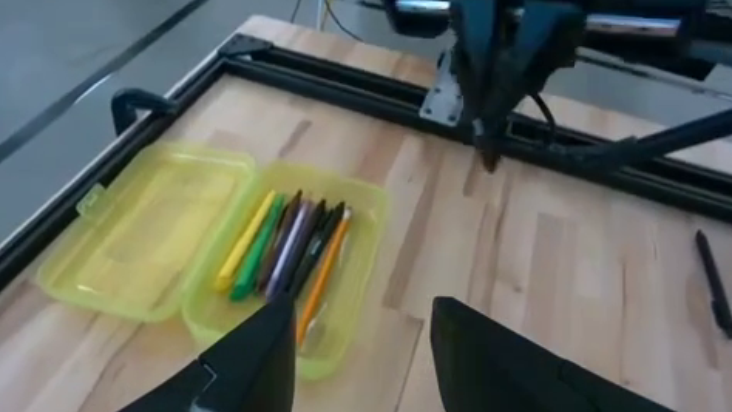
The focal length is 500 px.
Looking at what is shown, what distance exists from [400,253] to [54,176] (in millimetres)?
1584

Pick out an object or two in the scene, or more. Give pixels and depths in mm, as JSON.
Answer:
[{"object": "box", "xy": [218, 255], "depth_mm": 468}]

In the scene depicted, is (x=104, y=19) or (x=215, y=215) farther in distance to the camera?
(x=104, y=19)

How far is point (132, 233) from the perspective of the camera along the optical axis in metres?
0.478

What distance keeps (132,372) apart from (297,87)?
434 millimetres

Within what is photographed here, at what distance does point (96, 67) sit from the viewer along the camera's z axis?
6.943 ft

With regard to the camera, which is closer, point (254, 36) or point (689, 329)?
point (689, 329)

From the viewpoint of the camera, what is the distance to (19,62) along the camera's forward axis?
2064 millimetres

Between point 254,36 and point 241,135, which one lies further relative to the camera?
point 254,36

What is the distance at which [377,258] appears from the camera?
506 millimetres

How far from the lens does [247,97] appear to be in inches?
26.21

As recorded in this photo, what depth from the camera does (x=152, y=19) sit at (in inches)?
96.78

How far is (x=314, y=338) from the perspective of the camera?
43.0 cm

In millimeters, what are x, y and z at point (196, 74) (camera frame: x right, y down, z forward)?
(-227, -176, 659)

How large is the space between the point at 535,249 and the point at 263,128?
0.349 m

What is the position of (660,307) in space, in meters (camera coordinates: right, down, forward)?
(0.290, 0.102, 0.516)

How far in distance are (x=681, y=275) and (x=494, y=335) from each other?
56.2cm

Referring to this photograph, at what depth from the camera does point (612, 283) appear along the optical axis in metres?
0.530
